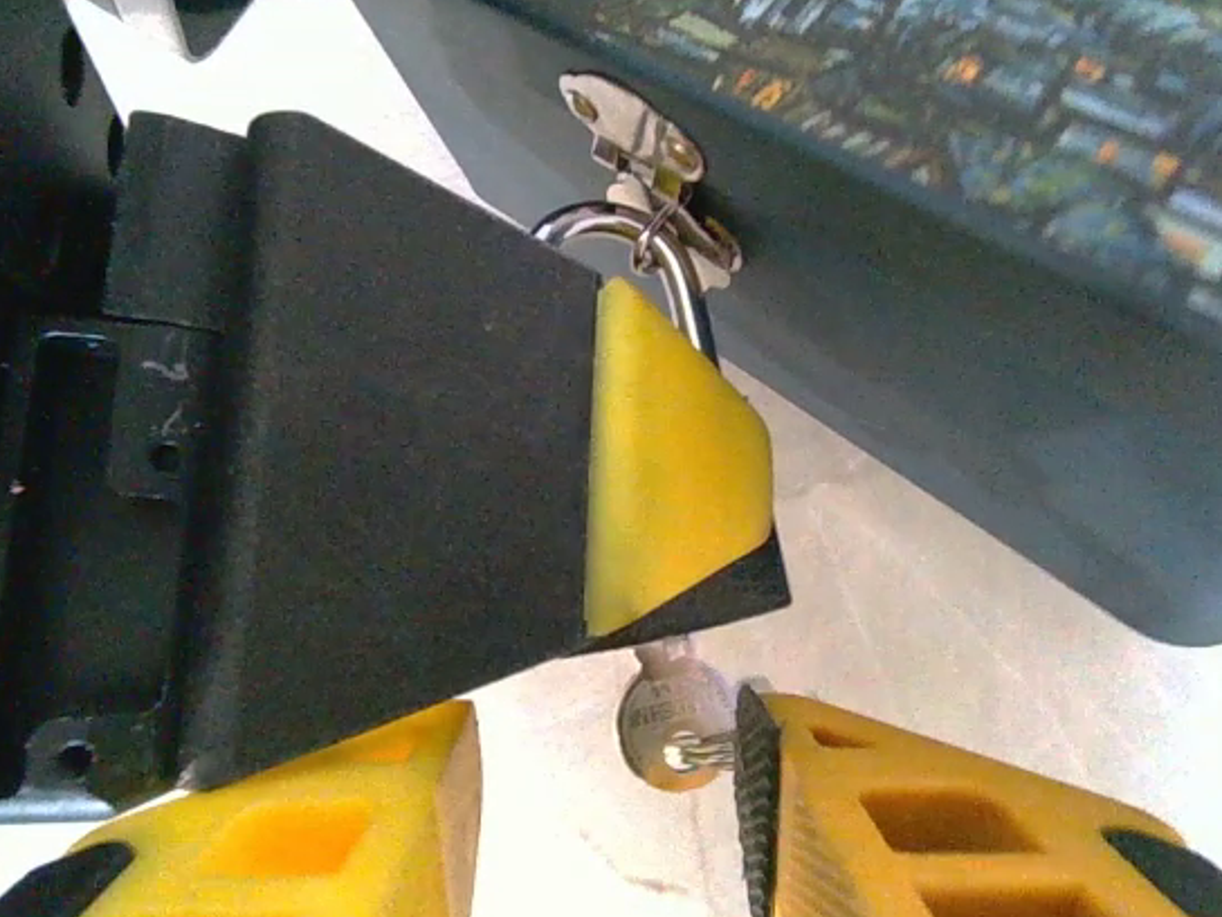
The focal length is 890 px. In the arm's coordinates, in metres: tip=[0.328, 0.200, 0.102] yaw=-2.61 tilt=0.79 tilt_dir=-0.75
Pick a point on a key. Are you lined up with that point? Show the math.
Key: at (675, 718)
Going straight down, the gripper lands at: (674, 730)
Gap right in the picture ≈ 0.000 m
Gap up in the picture ≈ 0.001 m
Picture right, in the arm's axes = (cos(yaw), sin(yaw)) = (cos(-2.61), sin(-2.61)) = (-0.862, -0.507)
Picture up, in the arm's axes = (-sin(yaw), cos(yaw)) = (0.507, -0.862)
Move = gap right × picture right + gap up × picture up = 0.000 × (-0.862, -0.507) + 0.001 × (0.507, -0.862) = (0.001, -0.001) m
New position = tip + move = (0.328, 0.200) + (0.001, -0.001) = (0.329, 0.199) m
Length of the move = √(0.001² + (-0.001)²) = 0.001 m
Lined up (within 0.02 m)? 0.001 < 0.02, so yes
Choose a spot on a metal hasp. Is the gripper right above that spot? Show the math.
Metal hasp: at (641, 129)
Going straight down, the gripper lands at: (674, 730)
Gap right in the picture ≈ 0.008 m (measured in the arm's xy plane; from this camera angle, the point appears left of the landing spot)
Gap up in the picture ≈ 0.066 m
Picture right, in the arm's axes = (cos(yaw), sin(yaw)) = (cos(-2.61), sin(-2.61)) = (-0.862, -0.507)
Picture up, in the arm's axes = (-sin(yaw), cos(yaw)) = (0.507, -0.862)
Move = gap right × picture right + gap up × picture up = 0.008 × (-0.862, -0.507) + 0.066 × (0.507, -0.862) = (0.027, -0.061) m
New position = tip + move = (0.328, 0.200) + (0.027, -0.061) = (0.355, 0.139) m
Length of the move = √(0.027² + (-0.061)²) = 0.067 m
Lined up (within 0.02 m)? 0.067 ≥ 0.02, so no
